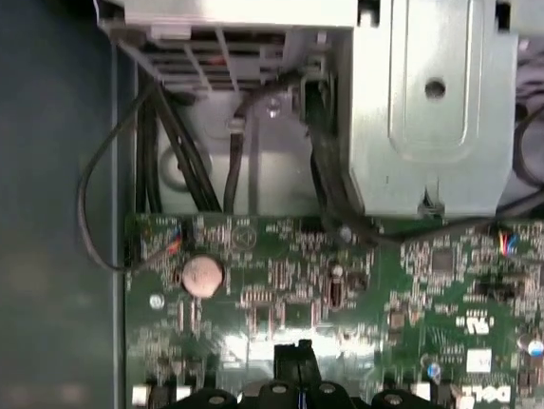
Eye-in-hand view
which one is more distant the point at x=466, y=299 or the point at x=220, y=20 The point at x=466, y=299.
The point at x=175, y=198 or the point at x=347, y=70: which one is nearer the camera? The point at x=347, y=70.
Tell me how far into the scene the point at x=181, y=272 sits, measured from the camera. 0.186 meters.
How far does the point at x=287, y=165 lie from the point of view of this shot? 0.203 meters.
